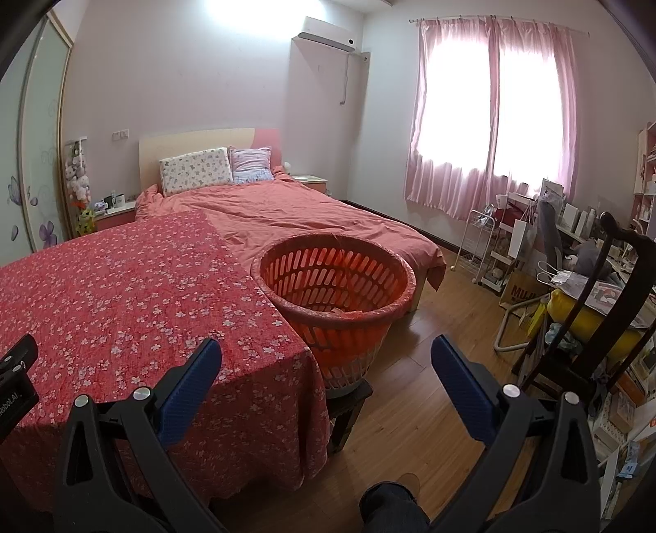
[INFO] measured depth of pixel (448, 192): 2.119m
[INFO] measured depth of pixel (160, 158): 1.713m
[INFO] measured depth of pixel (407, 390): 0.942m
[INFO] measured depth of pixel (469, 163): 1.865m
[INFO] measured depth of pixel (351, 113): 2.777m
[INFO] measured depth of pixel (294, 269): 0.510m
